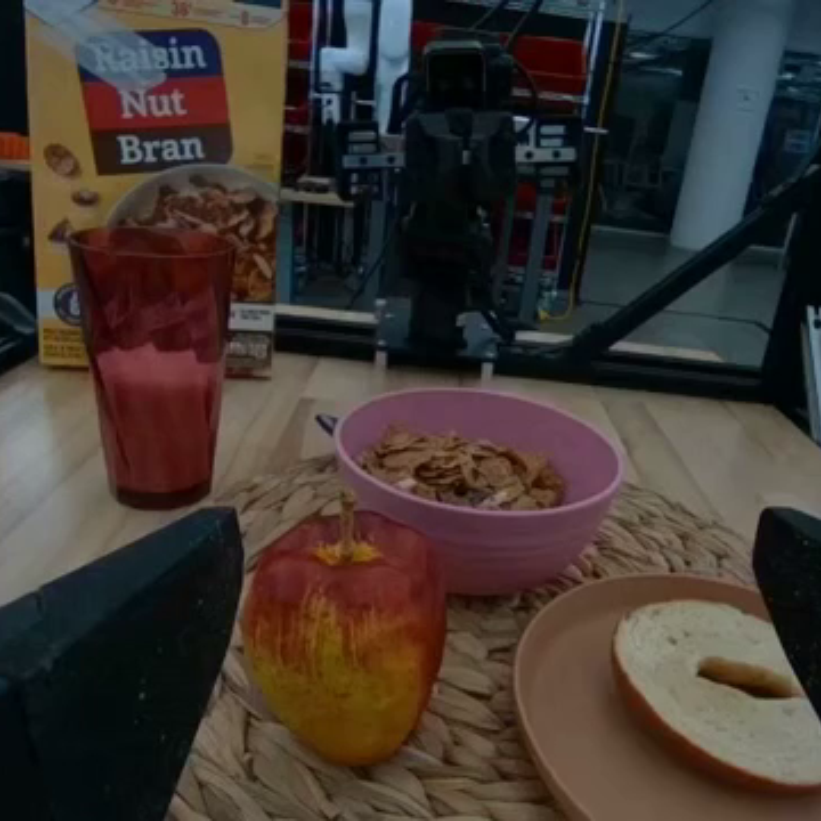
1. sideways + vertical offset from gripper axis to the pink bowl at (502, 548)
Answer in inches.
To center the pink bowl at (502, 548) on the tool axis, the gripper moves 0.5 in right and 4.5 in down.
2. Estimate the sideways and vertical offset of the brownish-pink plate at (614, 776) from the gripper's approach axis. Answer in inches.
To line the gripper up with the brownish-pink plate at (614, 776) in its own frame, it should move 2.1 in right and 6.8 in down.
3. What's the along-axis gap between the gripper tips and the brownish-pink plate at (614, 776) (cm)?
The axial distance from the jaws to the brownish-pink plate at (614, 776) is 12.5 cm.
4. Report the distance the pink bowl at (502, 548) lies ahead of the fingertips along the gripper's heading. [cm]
In the gripper's forward direction, the gap from the tips to the pink bowl at (502, 548) measures 19.6 cm.
